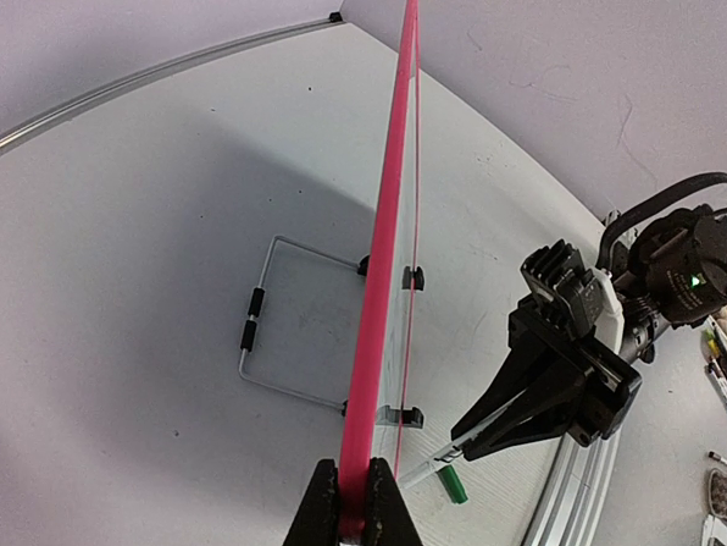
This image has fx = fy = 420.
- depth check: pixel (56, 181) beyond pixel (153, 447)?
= Yep.
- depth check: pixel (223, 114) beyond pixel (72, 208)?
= Yep.
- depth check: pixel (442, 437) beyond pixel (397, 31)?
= Nope.
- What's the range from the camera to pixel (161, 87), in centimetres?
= 49.1
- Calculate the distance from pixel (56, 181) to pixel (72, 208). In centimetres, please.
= 4.6
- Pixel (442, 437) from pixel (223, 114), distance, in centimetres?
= 47.5
